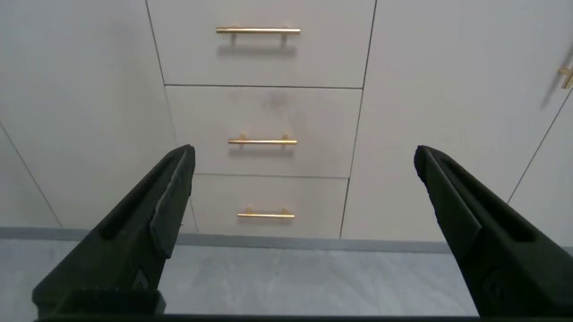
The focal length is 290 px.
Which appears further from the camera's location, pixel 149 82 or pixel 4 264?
pixel 4 264

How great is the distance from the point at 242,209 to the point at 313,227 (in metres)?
0.22

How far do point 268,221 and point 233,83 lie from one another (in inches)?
17.08

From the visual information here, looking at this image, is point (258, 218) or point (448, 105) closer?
point (448, 105)

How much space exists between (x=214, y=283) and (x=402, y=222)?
595mm

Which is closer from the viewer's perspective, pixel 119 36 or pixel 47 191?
pixel 119 36

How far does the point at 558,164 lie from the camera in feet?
2.32

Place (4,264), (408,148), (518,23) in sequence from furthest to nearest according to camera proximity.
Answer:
1. (4,264)
2. (408,148)
3. (518,23)

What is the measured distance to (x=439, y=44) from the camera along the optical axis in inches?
21.86

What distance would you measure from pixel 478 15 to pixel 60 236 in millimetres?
1326

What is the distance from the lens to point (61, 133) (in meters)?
0.70

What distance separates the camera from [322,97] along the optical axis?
24.54 inches

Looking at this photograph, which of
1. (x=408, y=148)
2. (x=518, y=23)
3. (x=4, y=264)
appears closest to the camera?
(x=518, y=23)

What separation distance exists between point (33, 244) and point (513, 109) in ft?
4.81

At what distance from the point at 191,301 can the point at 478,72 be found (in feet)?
3.05

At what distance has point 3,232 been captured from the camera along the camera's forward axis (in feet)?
3.19

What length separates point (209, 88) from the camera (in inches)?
24.13

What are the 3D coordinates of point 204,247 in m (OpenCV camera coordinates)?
(-0.265, 0.292, 0.958)

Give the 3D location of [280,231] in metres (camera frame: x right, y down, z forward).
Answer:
(-0.013, 0.222, 0.896)

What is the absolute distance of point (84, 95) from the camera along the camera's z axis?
2.071 feet

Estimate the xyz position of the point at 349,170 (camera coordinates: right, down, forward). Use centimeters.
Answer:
(16.5, 2.8, 73.9)

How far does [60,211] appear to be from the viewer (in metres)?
0.88

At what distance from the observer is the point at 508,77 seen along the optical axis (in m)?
0.59
